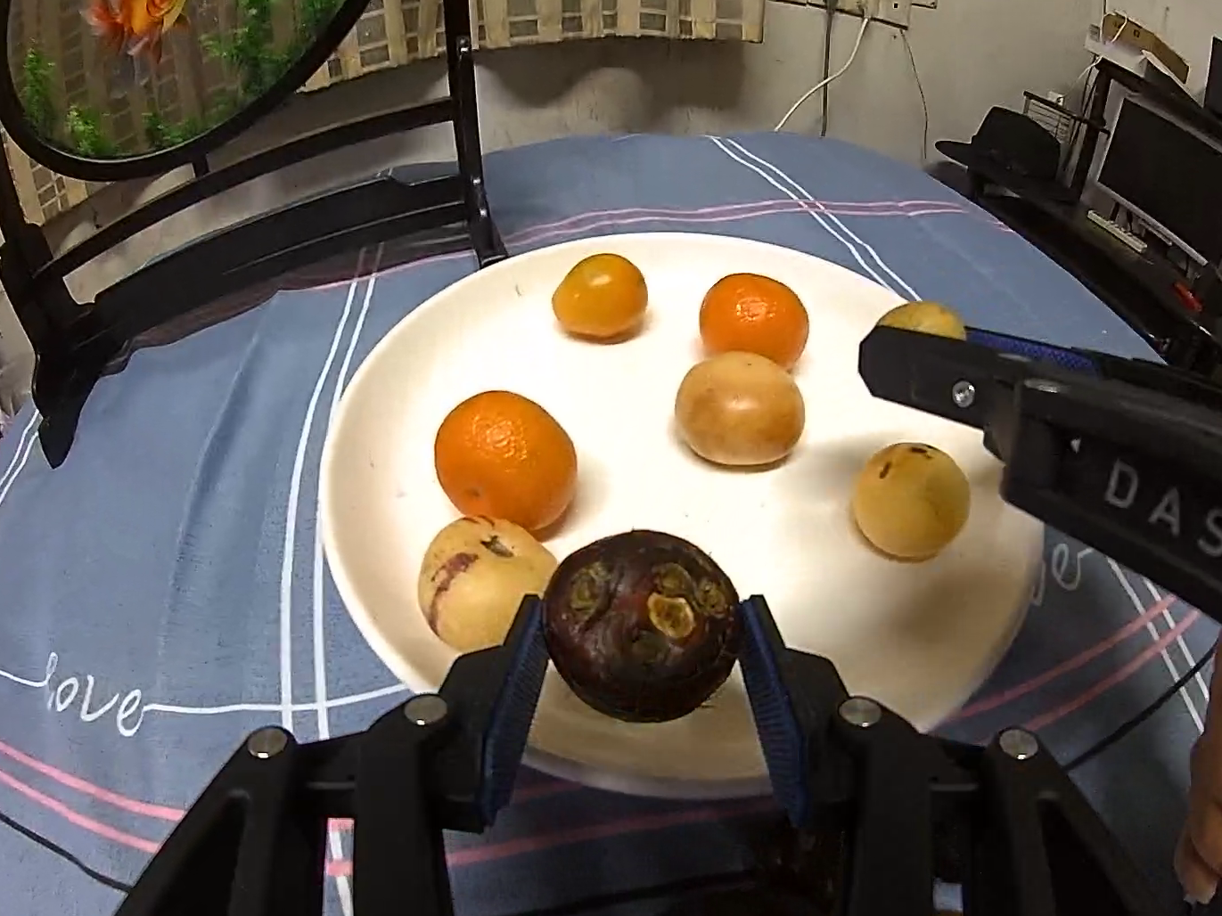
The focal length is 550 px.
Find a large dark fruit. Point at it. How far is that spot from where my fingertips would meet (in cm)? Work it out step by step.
Where the fingertips would meet: pixel (639, 609), depth ≈ 13.1 cm
Large dark fruit: pixel (638, 611), depth ≈ 10.3 cm
Forward = object depth - fingertip depth = 10.3 - 13.1 = -2.8 cm
Right of the fingertips ≈ 0.0 cm
Down from the fingertips ≈ -0.7 cm
Distance = √(forward² + right² + down²) = √((-2.8)² + 0.0² + (-0.7)²) = 2.9 cm
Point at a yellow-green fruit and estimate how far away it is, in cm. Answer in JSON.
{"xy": [910, 491], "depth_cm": 14.9}
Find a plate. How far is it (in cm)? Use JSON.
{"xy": [910, 635], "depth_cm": 14.6}
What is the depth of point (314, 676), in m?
0.142
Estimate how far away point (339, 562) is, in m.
0.133
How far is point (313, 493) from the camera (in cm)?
19.1
